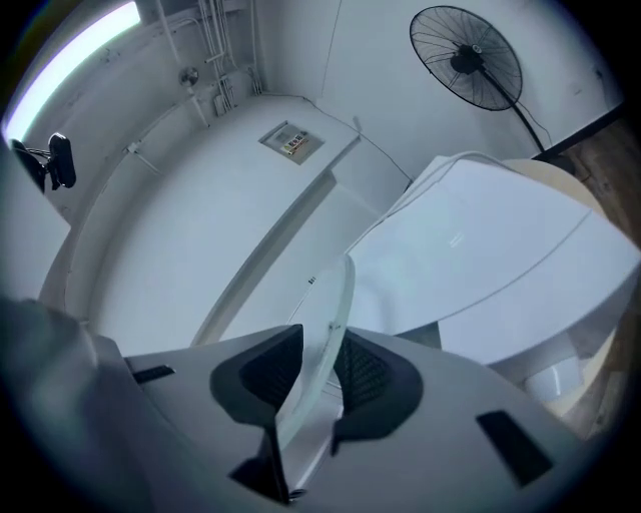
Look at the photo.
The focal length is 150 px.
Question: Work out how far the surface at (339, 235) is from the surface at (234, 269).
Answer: Just about 0.93 m.

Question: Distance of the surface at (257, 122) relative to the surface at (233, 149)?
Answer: My estimate is 0.47 m.

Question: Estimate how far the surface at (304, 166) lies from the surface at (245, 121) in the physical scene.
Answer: Around 1.00 m.

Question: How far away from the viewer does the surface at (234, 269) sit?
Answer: It's about 1.06 m away.

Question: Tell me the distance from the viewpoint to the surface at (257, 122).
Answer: Around 1.32 m.

